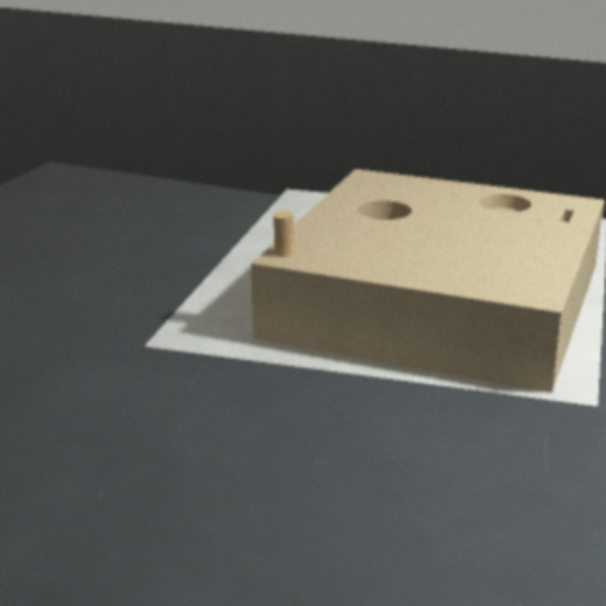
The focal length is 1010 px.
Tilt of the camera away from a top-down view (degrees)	64
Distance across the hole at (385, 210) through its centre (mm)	42
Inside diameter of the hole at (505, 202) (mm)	41
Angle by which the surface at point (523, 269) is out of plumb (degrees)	90
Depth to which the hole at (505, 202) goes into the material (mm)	12
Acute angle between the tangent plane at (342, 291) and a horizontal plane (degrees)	90
